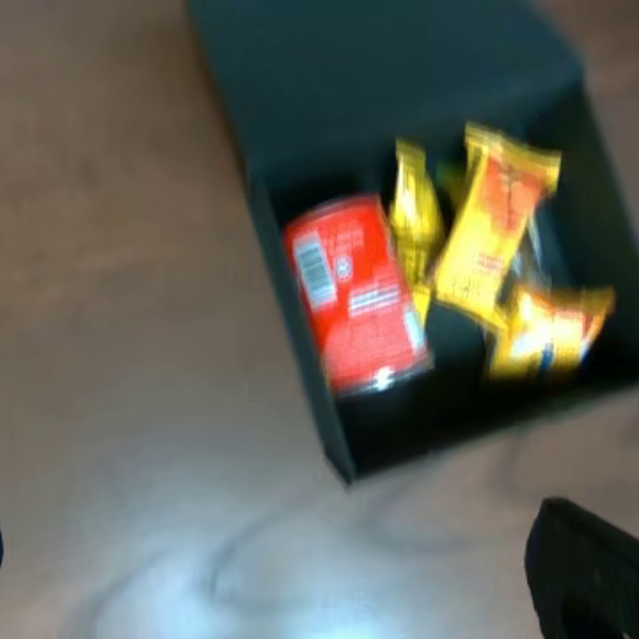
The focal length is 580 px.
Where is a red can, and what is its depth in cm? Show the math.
Position in the image: (368, 331)
Edge pixels: (327, 205), (385, 386)
Size in pixels = √((385 - 327)² + (386 - 205)²) = 190 px
True size ≈ 10.6 cm
Distance from the camera = focal length × true size / size in pixels = 580 × 10.6 / 190 = 32.4 cm
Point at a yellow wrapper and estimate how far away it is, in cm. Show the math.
Position in the image: (513, 171)
Edge pixels: (457, 305), (515, 143)
Size in pixels = √((515 - 457)² + (305 - 143)²) = 172 px
True size ≈ 10.7 cm
Distance from the camera = focal length × true size / size in pixels = 580 × 10.7 / 172 = 36.1 cm
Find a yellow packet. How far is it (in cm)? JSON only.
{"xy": [416, 212], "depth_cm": 35.6}
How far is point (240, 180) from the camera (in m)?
0.39
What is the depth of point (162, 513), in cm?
38.0
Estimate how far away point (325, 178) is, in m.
0.37
